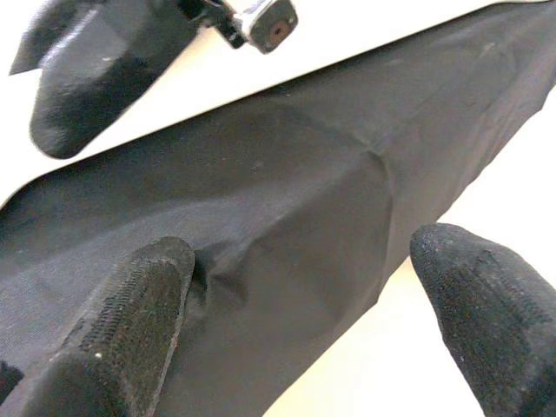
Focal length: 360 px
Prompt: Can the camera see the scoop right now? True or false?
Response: false

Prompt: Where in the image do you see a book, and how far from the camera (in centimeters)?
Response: No book in view, so I can't say.

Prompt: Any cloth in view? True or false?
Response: true

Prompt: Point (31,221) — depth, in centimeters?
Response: around 12.8 cm

